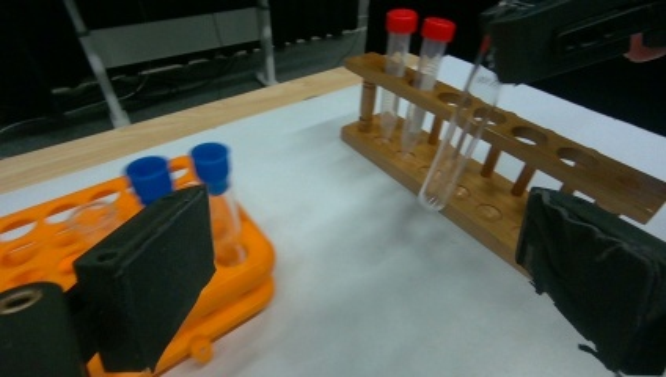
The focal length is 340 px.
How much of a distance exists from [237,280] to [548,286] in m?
0.14

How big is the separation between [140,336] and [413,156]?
0.28 m

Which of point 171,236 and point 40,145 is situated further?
point 40,145

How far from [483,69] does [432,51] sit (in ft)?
0.40

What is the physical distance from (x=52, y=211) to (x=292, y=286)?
0.15m

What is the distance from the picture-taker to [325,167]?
12.77 inches

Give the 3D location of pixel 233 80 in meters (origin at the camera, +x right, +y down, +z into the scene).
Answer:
(-0.554, -0.602, 1.892)

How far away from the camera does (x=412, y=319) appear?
21.1 centimetres

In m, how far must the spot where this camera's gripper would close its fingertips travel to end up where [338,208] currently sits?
0.17

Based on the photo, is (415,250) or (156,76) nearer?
(415,250)

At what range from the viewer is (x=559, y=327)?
0.689 ft

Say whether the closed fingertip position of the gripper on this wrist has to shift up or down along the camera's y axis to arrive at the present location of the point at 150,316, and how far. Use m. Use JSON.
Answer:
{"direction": "down", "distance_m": 0.017}

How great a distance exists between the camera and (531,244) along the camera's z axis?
82mm

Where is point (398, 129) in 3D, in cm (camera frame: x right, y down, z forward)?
(6.7, -6.1, 34.9)

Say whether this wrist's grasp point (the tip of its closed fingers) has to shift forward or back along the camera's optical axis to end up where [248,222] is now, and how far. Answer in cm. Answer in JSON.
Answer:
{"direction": "forward", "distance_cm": 9.1}

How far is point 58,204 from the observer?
0.684 feet

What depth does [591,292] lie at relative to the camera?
0.07 meters

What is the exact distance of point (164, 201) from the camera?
0.08m

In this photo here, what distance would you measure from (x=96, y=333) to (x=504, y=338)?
0.21m

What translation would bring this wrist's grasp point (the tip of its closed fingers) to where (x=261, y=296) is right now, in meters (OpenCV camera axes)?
(-0.051, 0.054, 0.083)

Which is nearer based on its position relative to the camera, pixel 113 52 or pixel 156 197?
pixel 156 197

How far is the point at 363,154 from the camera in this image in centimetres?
33.8

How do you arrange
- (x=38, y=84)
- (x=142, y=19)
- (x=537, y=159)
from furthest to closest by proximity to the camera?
(x=142, y=19), (x=38, y=84), (x=537, y=159)

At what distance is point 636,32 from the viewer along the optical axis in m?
0.11

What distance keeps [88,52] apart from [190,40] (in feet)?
1.33

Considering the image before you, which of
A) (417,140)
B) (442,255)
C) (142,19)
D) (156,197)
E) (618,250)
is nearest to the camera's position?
(618,250)

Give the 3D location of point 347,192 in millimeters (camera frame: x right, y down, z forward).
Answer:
(13, 3, 298)
